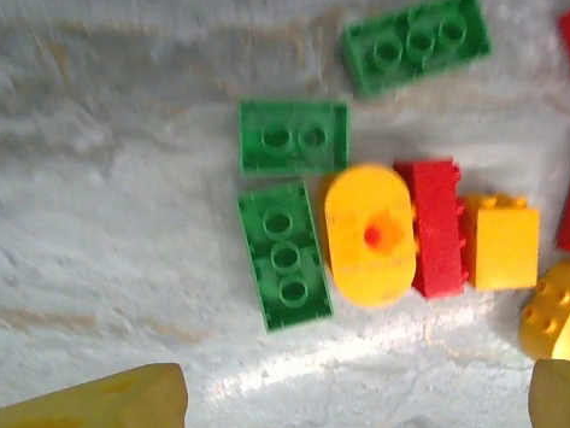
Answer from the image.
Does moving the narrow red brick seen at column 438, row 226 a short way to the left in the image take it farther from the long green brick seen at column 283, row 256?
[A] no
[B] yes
A
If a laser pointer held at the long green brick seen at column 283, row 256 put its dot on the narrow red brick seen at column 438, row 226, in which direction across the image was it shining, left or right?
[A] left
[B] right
B
